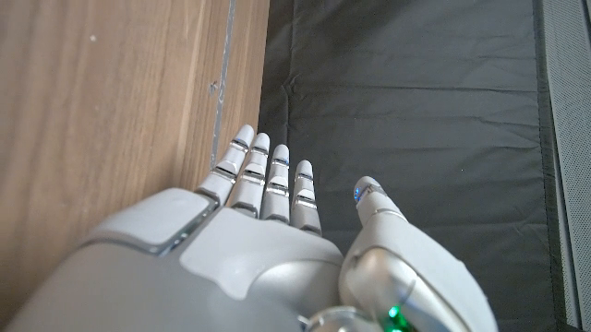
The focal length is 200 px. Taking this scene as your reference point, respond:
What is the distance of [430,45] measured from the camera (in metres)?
0.620

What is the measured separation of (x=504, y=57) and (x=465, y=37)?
0.129 m

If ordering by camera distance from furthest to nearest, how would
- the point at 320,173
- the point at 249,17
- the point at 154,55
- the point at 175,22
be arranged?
1. the point at 320,173
2. the point at 249,17
3. the point at 175,22
4. the point at 154,55

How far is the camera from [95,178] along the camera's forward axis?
0.116 meters

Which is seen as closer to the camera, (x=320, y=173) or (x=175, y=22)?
(x=175, y=22)

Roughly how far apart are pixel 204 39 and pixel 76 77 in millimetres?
160

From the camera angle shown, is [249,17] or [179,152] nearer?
[179,152]

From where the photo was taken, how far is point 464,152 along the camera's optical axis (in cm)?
58.9

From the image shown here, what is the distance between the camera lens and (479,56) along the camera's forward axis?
2.037ft

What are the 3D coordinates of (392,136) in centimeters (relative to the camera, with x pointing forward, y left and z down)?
(58.2, -26.6, -9.8)

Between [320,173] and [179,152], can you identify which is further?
[320,173]

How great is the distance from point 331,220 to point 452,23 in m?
0.674

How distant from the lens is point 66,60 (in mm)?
98

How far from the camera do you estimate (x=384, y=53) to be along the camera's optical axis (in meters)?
0.613

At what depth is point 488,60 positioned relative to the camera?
621mm

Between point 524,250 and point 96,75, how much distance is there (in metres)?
0.905

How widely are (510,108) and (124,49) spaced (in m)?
0.883

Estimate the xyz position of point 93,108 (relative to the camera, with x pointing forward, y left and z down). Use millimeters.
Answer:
(112, 112, -33)

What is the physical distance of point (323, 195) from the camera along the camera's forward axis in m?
0.554

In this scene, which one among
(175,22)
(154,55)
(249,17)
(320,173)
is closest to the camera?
(154,55)

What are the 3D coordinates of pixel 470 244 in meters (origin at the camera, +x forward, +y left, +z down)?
(0.566, -0.473, 0.183)

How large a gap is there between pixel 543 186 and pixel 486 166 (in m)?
0.175

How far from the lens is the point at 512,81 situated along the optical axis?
24.26 inches
